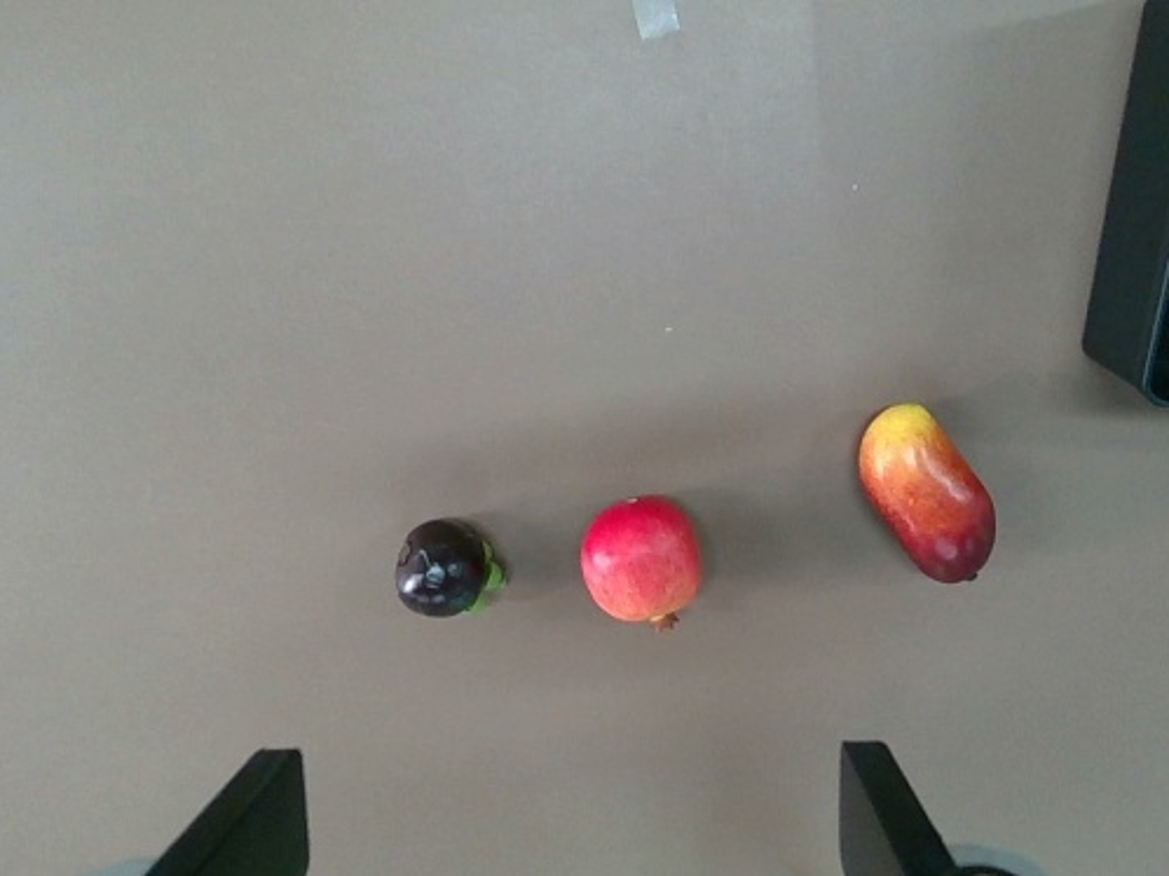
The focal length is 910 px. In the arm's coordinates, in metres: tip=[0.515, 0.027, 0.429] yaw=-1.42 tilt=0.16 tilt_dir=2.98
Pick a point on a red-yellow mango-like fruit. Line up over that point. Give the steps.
Red-yellow mango-like fruit: at (921, 483)
Going straight down, the gripper lands at: (652, 354)
Offset right in the image ≈ 0.164 m
Offset up in the image ≈ -0.073 m
Image right, in the arm's axes = (cos(yaw), sin(yaw)) = (cos(-1.42), sin(-1.42)) = (0.150, -0.989)
Image up, in the arm's axes = (-sin(yaw), cos(yaw)) = (0.989, 0.150)
Move = offset right · image right + offset up · image up = 0.164 · (0.150, -0.989) + (-0.073) · (0.989, 0.150) = (-0.048, -0.173) m
New position = tip + move = (0.515, 0.027) + (-0.048, -0.173) = (0.467, -0.146) m
Length of the move = √((-0.048)² + (-0.173)²) = 0.180 m
Lined up before the move (within 0.02 m)? 0.180 ≥ 0.02, so no
